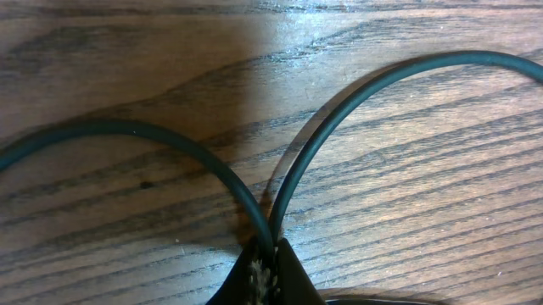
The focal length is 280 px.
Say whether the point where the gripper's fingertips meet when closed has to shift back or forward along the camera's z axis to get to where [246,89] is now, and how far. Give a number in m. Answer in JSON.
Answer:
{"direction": "back", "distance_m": 0.018}

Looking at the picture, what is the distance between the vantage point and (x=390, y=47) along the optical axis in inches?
3.17

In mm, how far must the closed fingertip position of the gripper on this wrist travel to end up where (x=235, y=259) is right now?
12

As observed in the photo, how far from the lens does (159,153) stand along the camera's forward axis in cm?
7.9

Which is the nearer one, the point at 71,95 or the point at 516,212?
the point at 71,95

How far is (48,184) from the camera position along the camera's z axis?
0.251 feet

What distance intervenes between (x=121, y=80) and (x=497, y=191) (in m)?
0.14

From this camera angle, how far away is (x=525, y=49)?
0.09 m

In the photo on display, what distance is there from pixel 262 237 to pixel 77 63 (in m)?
0.07

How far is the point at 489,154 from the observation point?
100mm

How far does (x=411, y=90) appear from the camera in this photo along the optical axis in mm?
86

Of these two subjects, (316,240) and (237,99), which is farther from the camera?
(316,240)

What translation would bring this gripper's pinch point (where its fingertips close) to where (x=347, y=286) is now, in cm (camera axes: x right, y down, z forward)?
(3.1, 2.0, 1.4)

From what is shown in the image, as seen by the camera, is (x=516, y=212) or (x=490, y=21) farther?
(x=516, y=212)

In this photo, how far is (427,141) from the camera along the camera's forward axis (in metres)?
0.09

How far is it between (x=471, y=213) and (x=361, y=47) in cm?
8.2

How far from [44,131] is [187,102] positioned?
38mm

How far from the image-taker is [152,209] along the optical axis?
84 mm

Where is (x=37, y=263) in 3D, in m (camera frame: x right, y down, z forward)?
(-0.072, 0.034, 0.084)

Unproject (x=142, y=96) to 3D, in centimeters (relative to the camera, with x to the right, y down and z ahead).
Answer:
(-3.5, -1.5, 7.3)

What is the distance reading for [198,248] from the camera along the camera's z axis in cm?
9.2

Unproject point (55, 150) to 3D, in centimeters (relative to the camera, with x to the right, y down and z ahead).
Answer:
(-5.9, -0.1, 7.4)

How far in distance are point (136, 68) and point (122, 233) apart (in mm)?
50

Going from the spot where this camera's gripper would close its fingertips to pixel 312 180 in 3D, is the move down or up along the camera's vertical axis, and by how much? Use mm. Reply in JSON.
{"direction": "up", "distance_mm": 25}
